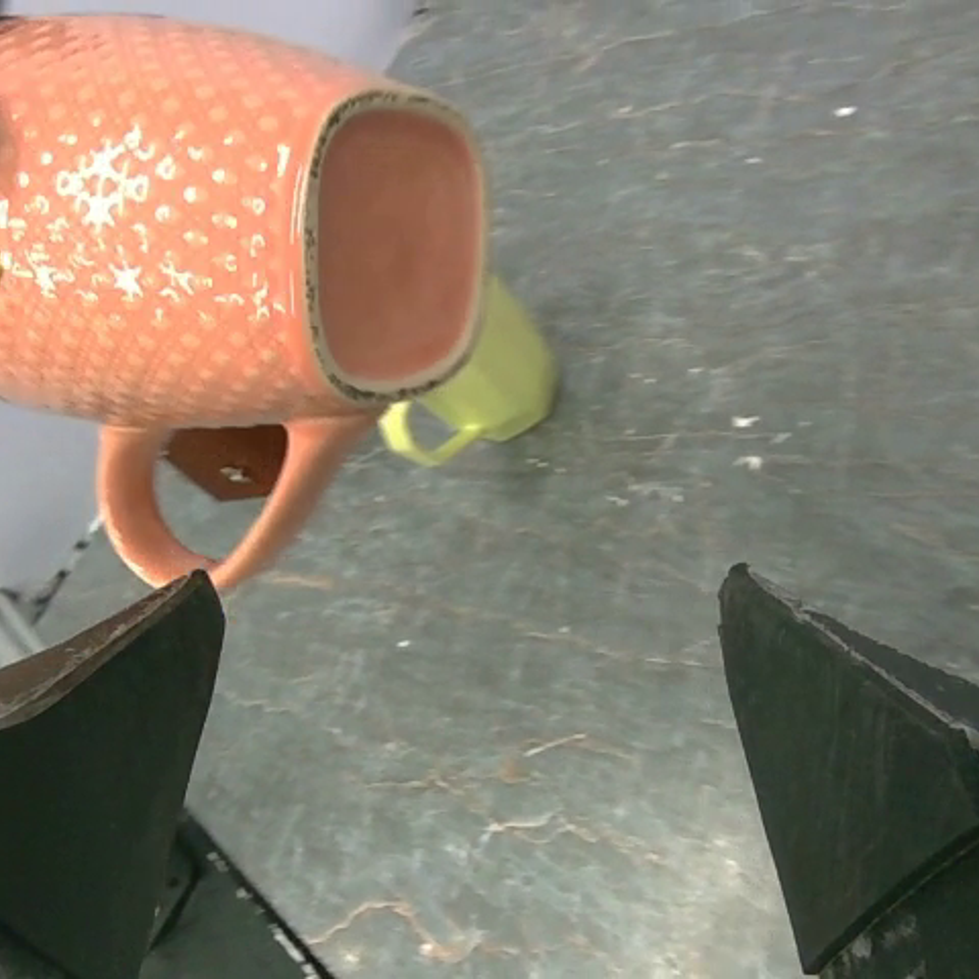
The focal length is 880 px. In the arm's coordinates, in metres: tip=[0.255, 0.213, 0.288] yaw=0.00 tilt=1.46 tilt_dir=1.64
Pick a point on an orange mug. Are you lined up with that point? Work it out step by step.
Orange mug: pixel (190, 260)
Spot straight below the gripper: (841, 840)
Offset right in the image ~ -0.009 m
Offset up in the image ~ 0.032 m
Image right, in the arm's axes = (cos(yaw), sin(yaw)) = (cos(0.00), sin(0.00)) = (1.000, 0.000)
Image up, in the arm's axes = (-sin(yaw), cos(yaw)) = (0.000, 1.000)
Move = offset right * image right + offset up * image up = -0.009 * (1.000, 0.000) + 0.032 * (0.000, 1.000) = (-0.009, 0.032) m
Goal = tip + move = (0.255, 0.213) + (-0.009, 0.032) = (0.246, 0.245) m
Distance to move = sqrt((-0.009)**2 + 0.032**2) = 0.033 m
Lined up (within 0.02 m)? 0.033 >= 0.02, so no
